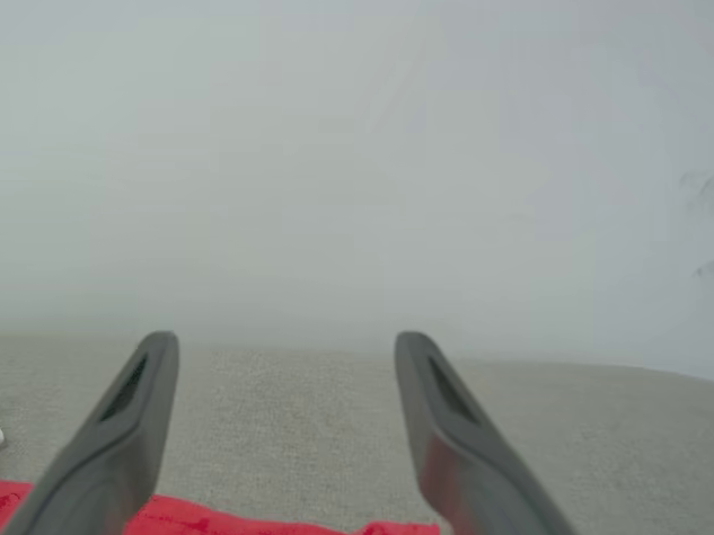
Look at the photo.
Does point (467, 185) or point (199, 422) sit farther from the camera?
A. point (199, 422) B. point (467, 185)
B
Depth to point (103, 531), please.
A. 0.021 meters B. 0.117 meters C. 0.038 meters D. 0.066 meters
D
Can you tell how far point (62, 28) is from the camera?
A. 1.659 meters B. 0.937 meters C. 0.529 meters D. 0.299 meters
C
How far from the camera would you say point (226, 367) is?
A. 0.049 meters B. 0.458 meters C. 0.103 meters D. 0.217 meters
B
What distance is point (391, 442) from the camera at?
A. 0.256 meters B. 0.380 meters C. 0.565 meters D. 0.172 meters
B
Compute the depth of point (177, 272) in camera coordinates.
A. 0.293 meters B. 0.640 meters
B
